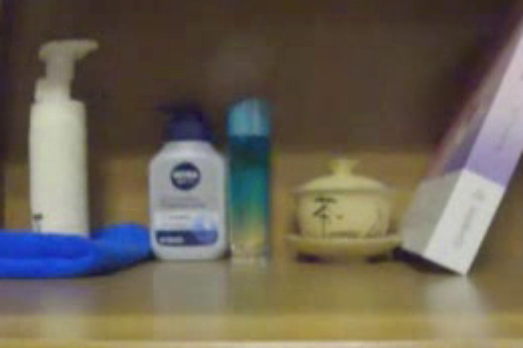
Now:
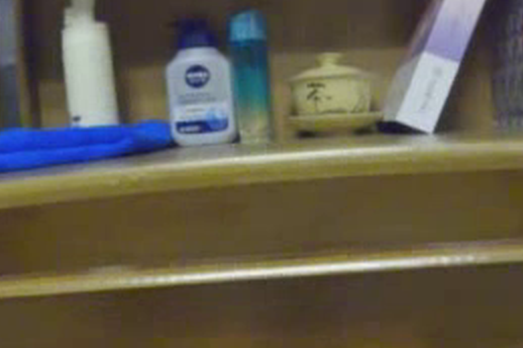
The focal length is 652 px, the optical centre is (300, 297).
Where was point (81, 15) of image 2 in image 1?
[56, 89]
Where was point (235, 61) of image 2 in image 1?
[231, 161]
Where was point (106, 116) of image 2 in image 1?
[72, 216]
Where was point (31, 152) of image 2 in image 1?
out of view
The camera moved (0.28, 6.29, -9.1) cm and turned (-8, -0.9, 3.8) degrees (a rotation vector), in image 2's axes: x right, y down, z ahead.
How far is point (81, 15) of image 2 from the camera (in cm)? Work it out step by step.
Same point in image 1: (56, 89)
Lens distortion: too large to triangulate
Depth ≈ 51.2 cm
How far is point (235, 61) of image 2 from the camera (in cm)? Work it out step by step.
Same point in image 1: (231, 161)
Lens distortion: too large to triangulate
Depth ≈ 56.3 cm
